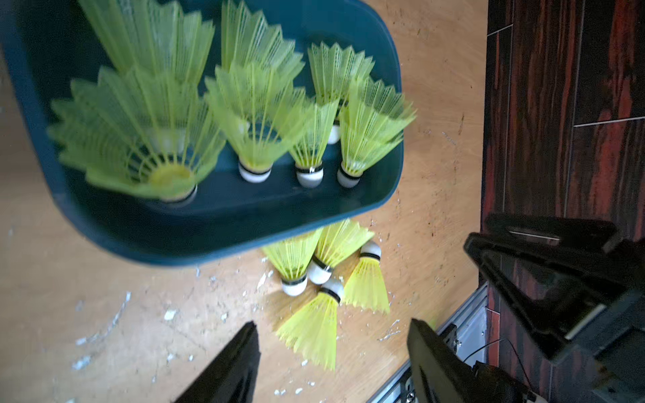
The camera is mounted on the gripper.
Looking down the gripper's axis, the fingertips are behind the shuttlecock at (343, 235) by 5.2 inches.
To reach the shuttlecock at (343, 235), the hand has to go right.
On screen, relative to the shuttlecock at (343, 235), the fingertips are lower.
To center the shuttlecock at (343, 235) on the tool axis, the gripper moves 0.7 inches to the right and 1.8 inches down.
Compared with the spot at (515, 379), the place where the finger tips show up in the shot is higher.
